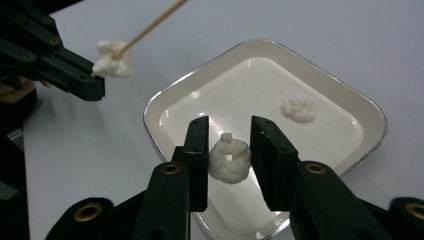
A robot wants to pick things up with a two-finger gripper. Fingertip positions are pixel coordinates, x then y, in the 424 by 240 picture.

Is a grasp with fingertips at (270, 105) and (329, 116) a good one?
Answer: Yes

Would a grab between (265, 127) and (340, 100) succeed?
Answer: No

